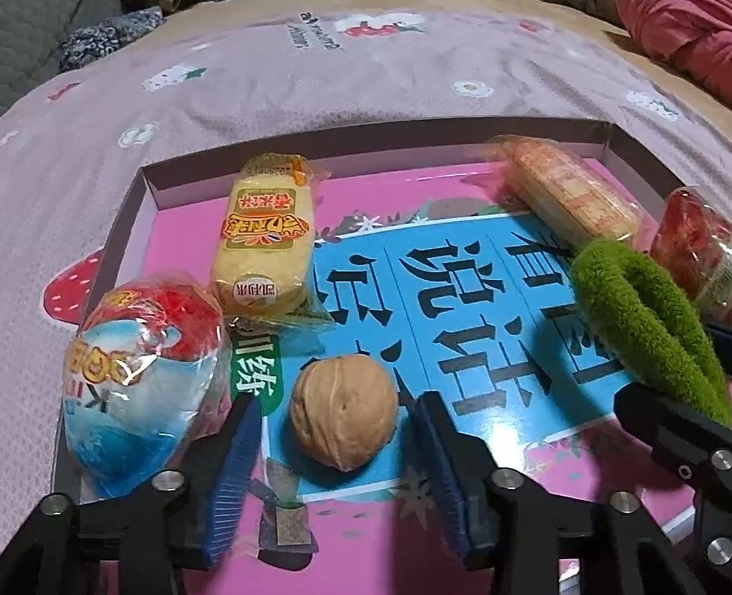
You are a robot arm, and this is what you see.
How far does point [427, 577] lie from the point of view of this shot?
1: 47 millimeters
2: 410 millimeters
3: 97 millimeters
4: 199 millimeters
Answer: 3
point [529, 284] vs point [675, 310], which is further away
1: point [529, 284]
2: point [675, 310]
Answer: 1
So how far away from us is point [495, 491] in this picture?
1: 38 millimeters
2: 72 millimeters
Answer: 2
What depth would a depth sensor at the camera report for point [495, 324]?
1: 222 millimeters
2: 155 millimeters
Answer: 2
